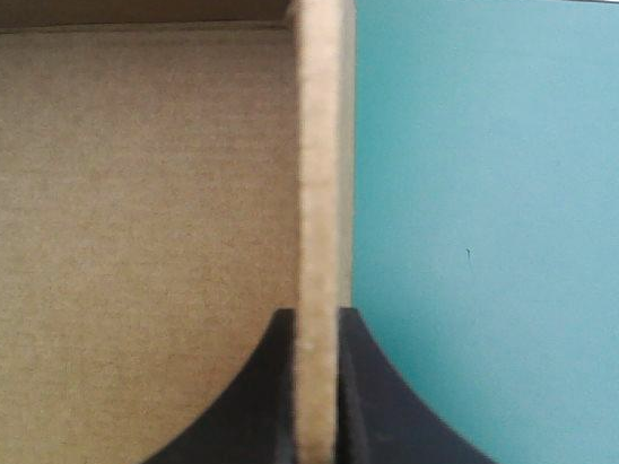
Please identify which of the surface at (72, 147) and the surface at (358, 322) is nearest the camera.
the surface at (358, 322)
Which lies at a shorter distance from the camera: the surface at (2, 246) or the surface at (491, 245)?
the surface at (2, 246)
Compute the depth of the surface at (322, 356) in camera coordinates.
8.4 cm
Please report the distance between the lens and the surface at (228, 120).
16.7 cm
What's the distance between the surface at (40, 311) and the surface at (358, 322)?
11.6 cm
